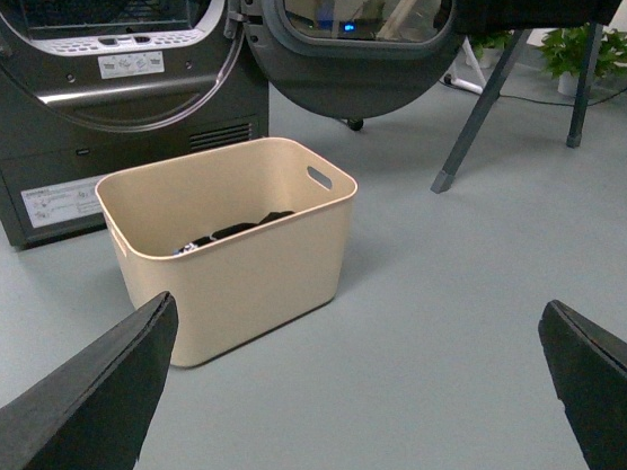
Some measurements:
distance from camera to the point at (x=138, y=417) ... 0.085 meters
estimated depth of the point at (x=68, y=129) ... 0.893 meters
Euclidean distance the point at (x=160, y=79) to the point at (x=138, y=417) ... 0.982 meters
